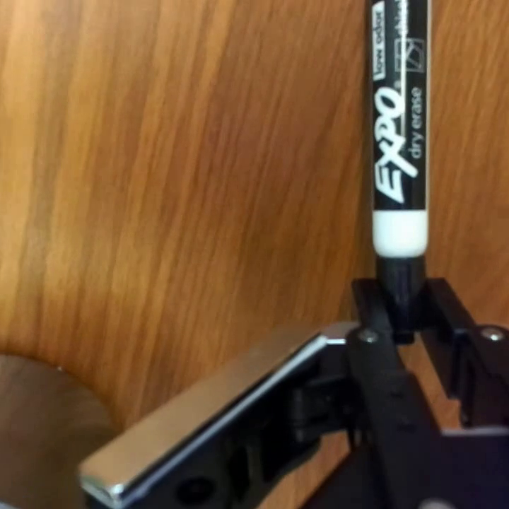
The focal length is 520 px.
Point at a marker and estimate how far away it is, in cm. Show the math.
Pixel: (393, 108)
Opposite edges: (372, 164), (427, 164)
Size in the image = 427 - 372 = 55 px
Real size ≈ 1.7 cm
Depth = focal length × real size / size in the image = 520 × 1.7 / 55 = 16.1 cm
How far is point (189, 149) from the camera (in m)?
0.169
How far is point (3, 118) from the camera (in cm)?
15.3
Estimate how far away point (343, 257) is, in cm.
19.5
